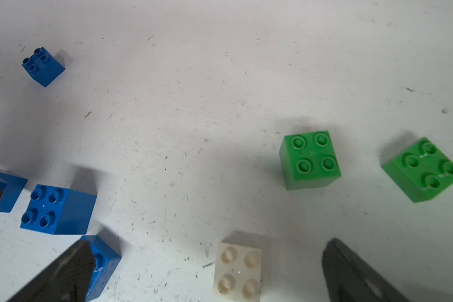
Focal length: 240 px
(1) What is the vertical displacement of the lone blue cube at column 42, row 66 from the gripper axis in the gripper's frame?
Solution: 1.4 centimetres up.
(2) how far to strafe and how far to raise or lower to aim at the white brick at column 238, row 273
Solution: 2.0 centimetres to the right, 7.3 centimetres down.
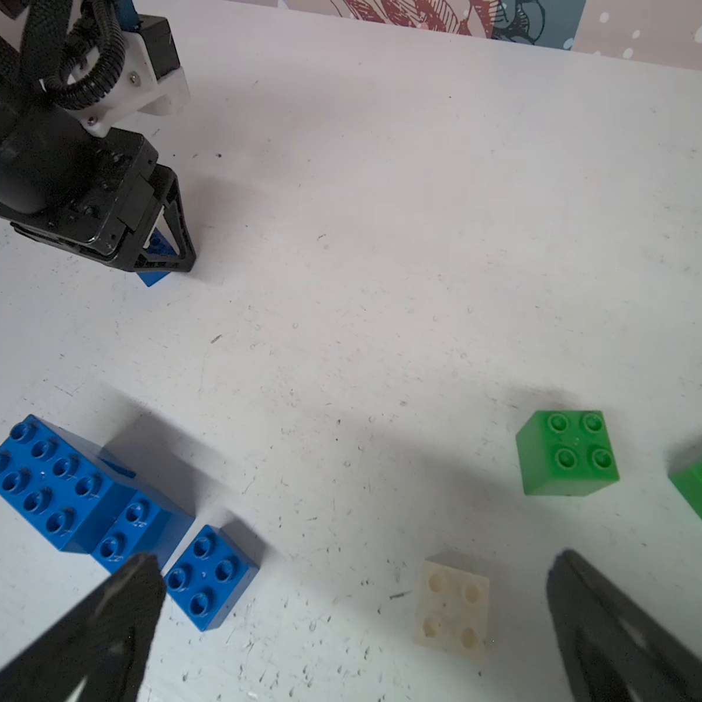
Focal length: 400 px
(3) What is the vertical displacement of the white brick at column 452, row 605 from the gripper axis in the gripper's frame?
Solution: 8.8 centimetres down.
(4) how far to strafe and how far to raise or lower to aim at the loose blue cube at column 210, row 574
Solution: 7.1 centimetres to the left, 9.0 centimetres down.
